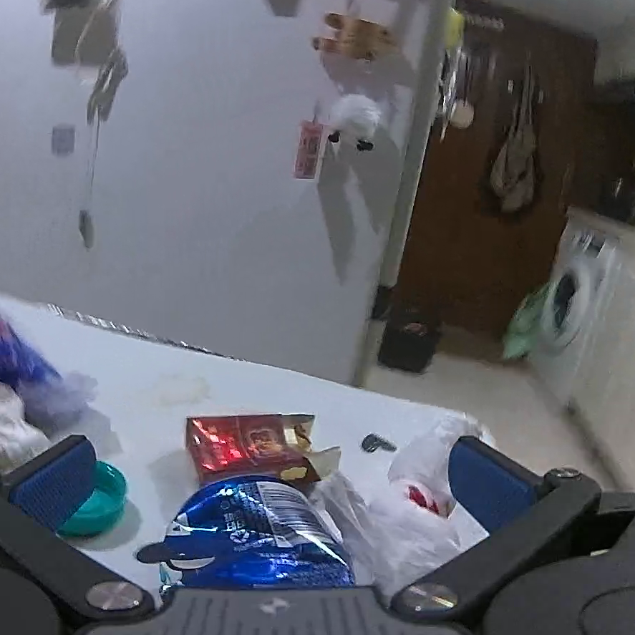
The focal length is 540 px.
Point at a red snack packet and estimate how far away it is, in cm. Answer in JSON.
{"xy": [249, 442], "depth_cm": 32.7}
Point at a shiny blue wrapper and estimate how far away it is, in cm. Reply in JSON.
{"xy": [256, 539], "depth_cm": 20.6}
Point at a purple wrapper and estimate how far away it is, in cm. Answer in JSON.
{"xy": [2, 356], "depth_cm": 32.0}
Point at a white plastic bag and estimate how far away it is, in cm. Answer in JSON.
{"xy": [417, 503], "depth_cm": 26.4}
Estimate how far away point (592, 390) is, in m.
2.01
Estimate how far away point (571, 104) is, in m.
2.61
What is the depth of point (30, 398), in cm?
30.5
